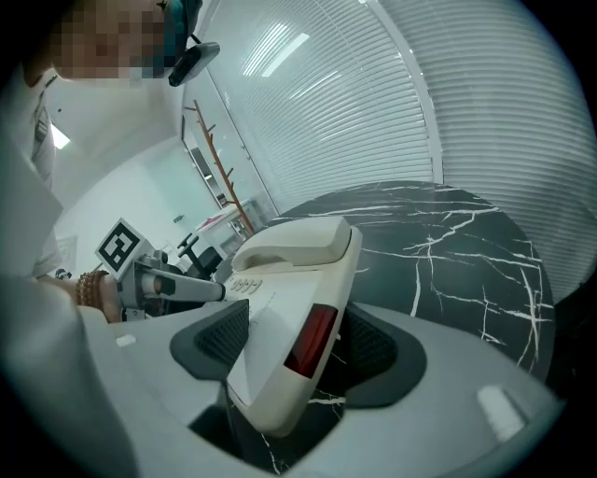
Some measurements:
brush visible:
No
